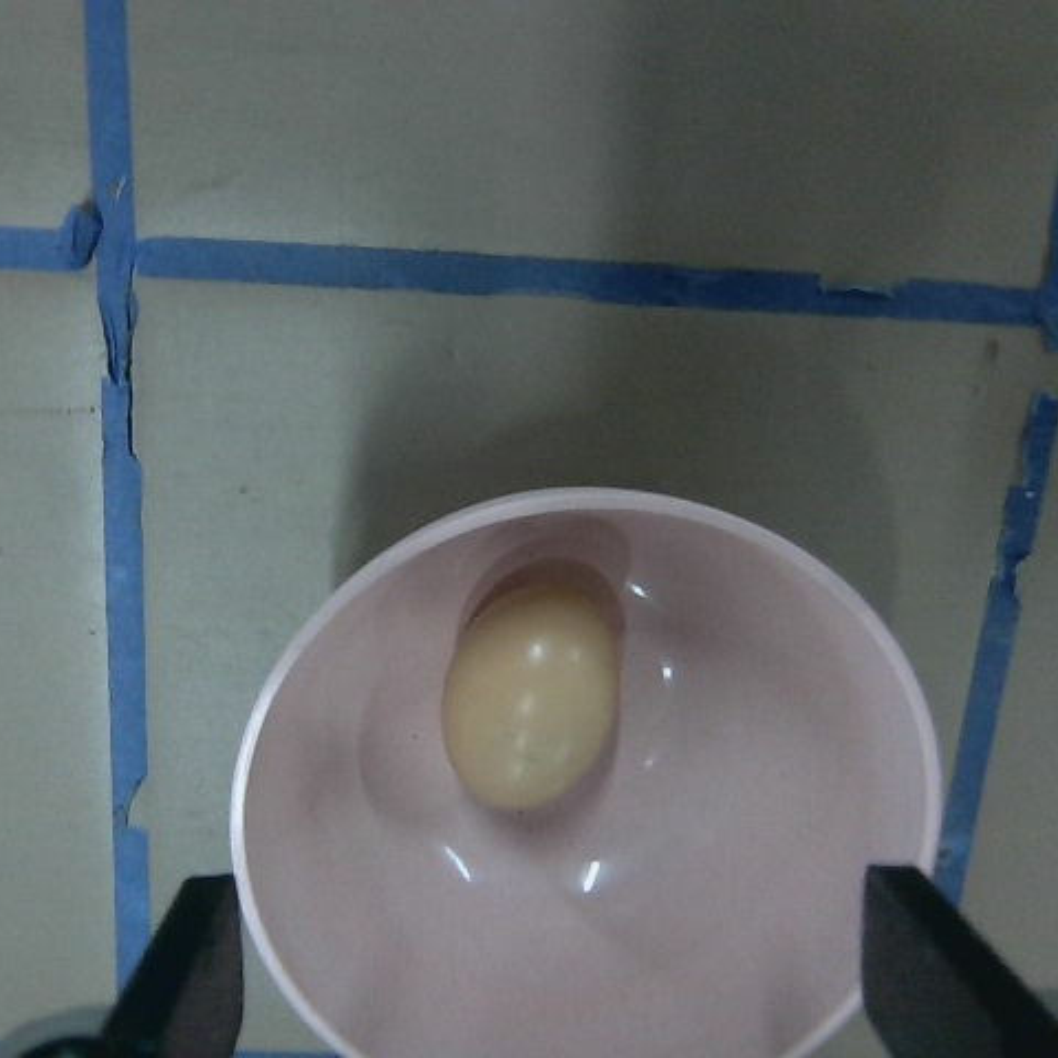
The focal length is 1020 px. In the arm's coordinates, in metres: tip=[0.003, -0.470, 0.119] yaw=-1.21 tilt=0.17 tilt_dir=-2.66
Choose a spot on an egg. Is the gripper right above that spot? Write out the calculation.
Egg: at (534, 671)
Where the gripper would land: (507, 671)
Gap right in the image ≈ 0.006 m
Gap up in the image ≈ 0.000 m
Image right, in the arm's axes = (cos(yaw), sin(yaw)) = (cos(-1.21), sin(-1.21)) = (0.353, -0.936)
Image up, in the arm's axes = (-sin(yaw), cos(yaw)) = (0.936, 0.353)
Move = gap right × image right + gap up × image up = 0.006 × (0.353, -0.936) + 0.000 × (0.936, 0.353) = (0.002, -0.006) m
New position = tip + move = (0.003, -0.470) + (0.002, -0.006) = (0.005, -0.476) m
Distance to move = √(0.002² + (-0.006)²) = 0.006 m
Lined up (within 0.02 m)? 0.006 < 0.02, so yes
